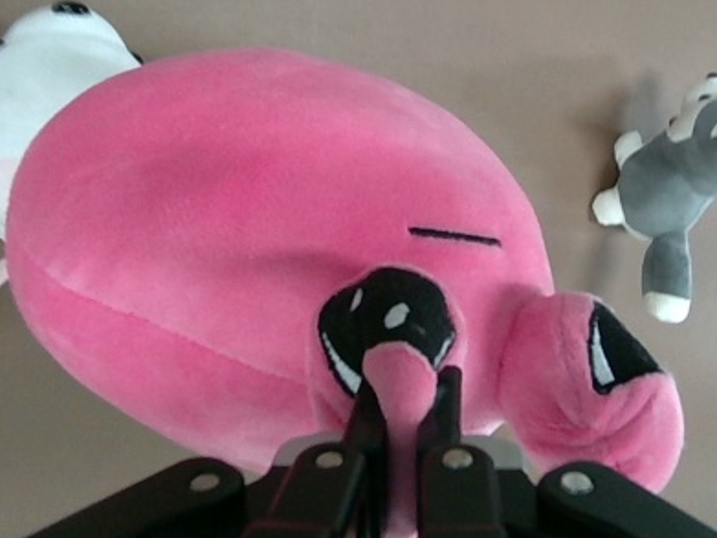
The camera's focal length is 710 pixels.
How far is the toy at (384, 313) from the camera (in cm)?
17.9
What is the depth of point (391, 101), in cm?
20.5
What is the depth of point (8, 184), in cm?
31.5
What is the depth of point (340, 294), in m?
0.156
